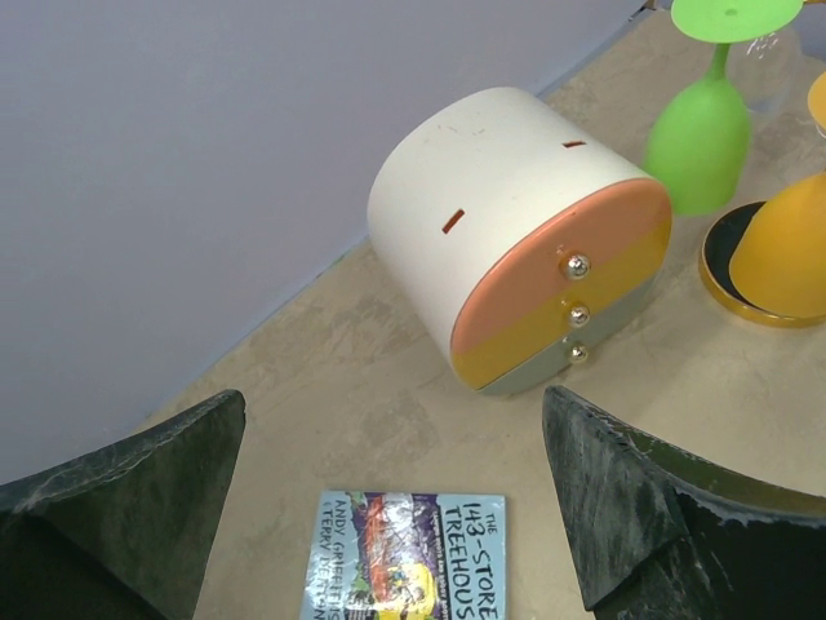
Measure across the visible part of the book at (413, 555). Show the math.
Physical span ≈ 19.7 cm
Edges: (310, 555), (505, 555)
Apparent span = 505 − 310 = 195 px
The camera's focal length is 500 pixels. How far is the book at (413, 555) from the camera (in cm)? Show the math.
Distance = focal length × physical span / apparent span = 500 × 19.7 / 195 = 50.5 cm
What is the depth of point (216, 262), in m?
0.613
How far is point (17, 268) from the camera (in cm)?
48.0
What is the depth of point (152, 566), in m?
0.095
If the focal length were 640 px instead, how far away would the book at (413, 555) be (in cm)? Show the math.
Distance = focal length × physical span / apparent span = 640 × 19.7 / 195 = 64.7 cm
